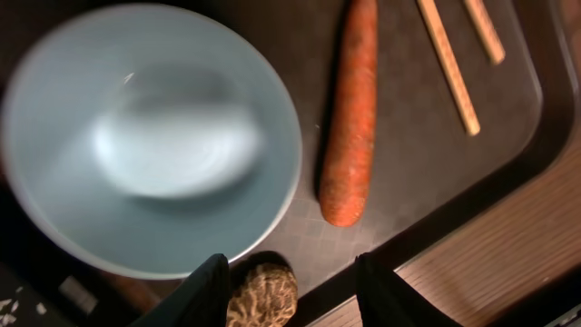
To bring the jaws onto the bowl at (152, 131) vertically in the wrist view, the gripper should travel 15 mm up.
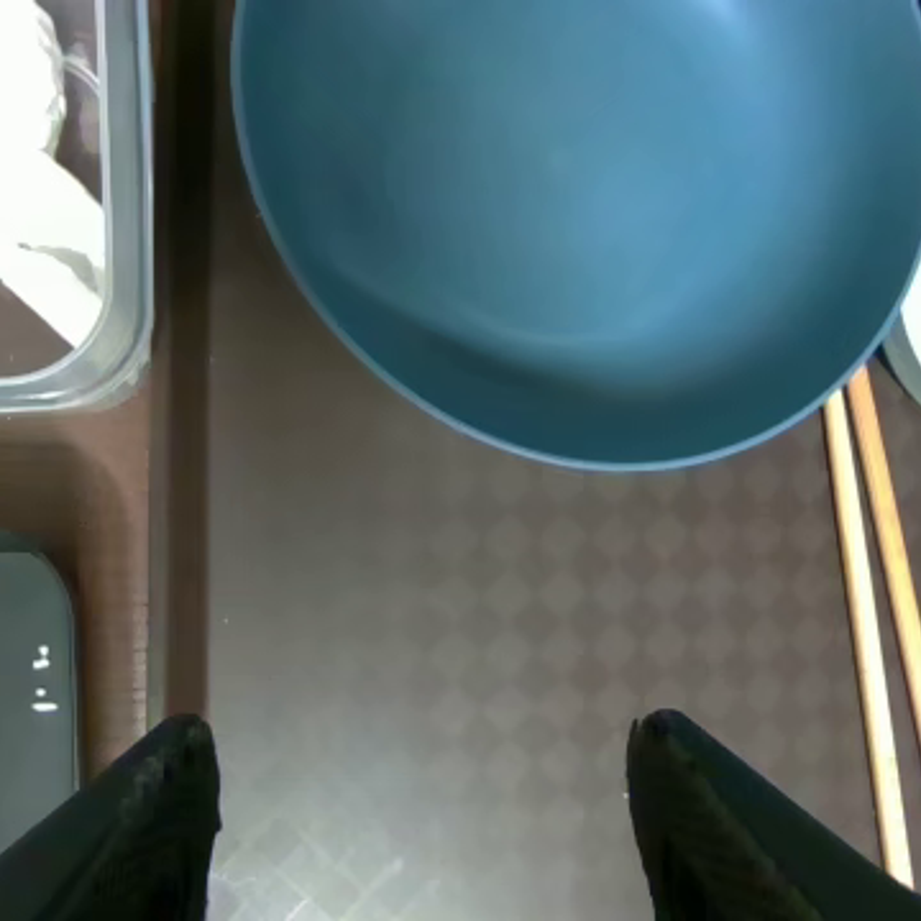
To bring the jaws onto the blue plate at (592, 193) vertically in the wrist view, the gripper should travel 32 mm up.
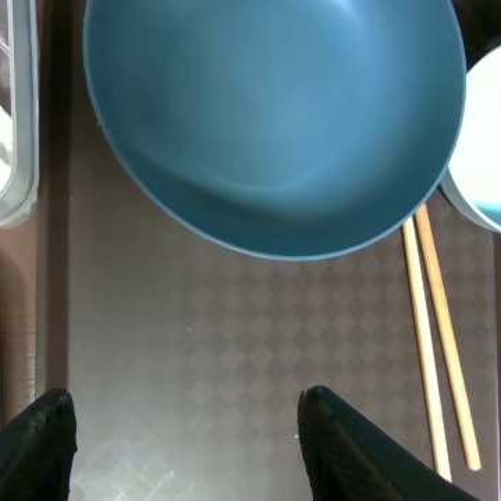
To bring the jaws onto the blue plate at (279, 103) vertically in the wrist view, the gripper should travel 32 mm up.
